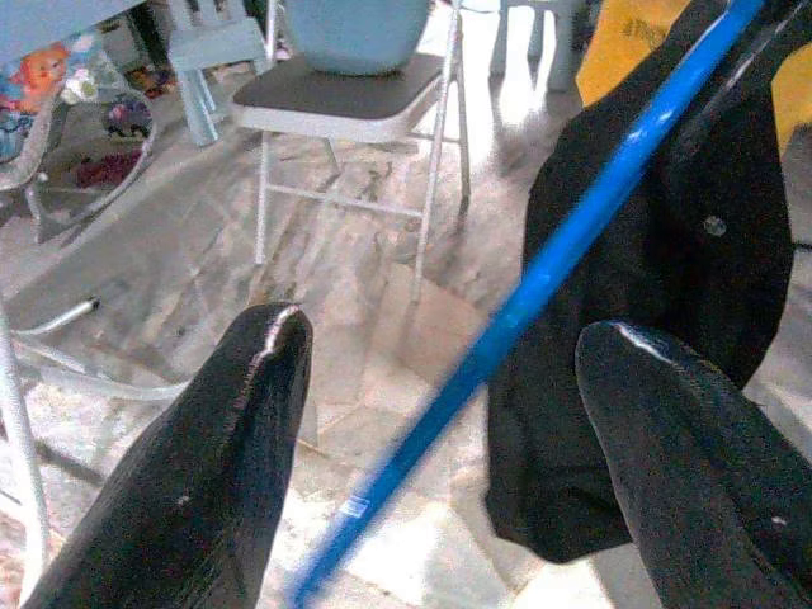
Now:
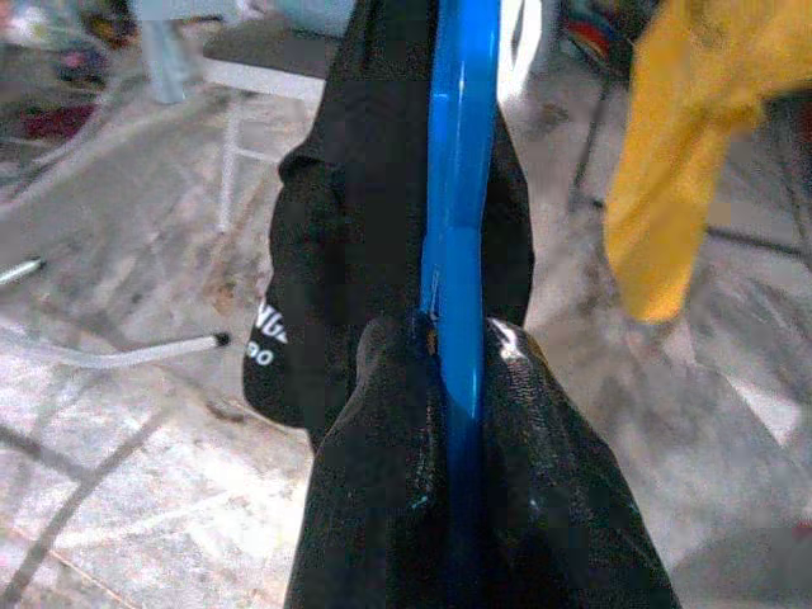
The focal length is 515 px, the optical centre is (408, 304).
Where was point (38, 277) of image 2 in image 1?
[93, 316]
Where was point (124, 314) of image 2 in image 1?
[171, 347]
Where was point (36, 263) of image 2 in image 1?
[90, 303]
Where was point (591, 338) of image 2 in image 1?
hidden
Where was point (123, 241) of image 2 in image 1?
[168, 278]
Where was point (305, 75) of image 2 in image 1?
[330, 115]
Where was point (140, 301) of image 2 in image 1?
[184, 334]
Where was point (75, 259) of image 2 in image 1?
[125, 297]
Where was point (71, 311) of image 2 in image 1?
[123, 347]
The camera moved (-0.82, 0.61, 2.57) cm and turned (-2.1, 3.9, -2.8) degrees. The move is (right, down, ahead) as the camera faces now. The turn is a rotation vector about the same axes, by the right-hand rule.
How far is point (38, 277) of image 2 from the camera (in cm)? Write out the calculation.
Match in image 1: (93, 316)
Lens distortion: small
With the camera's turn undone = (93, 316) rotated by (2.1, -3.9, 2.8) degrees = (43, 280)
Parallax in x = 43 - 38 = 5 px, too small to triangulate
Estimated depth ≈ 106.4 cm
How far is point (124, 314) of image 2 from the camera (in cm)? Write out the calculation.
Match in image 1: (171, 347)
Lens distortion: small
With the camera's turn undone = (171, 347) rotated by (2.1, -3.9, 2.8) degrees = (126, 316)
Parallax in x = 126 - 124 = 2 px, too small to triangulate
Estimated depth ≈ 101.1 cm
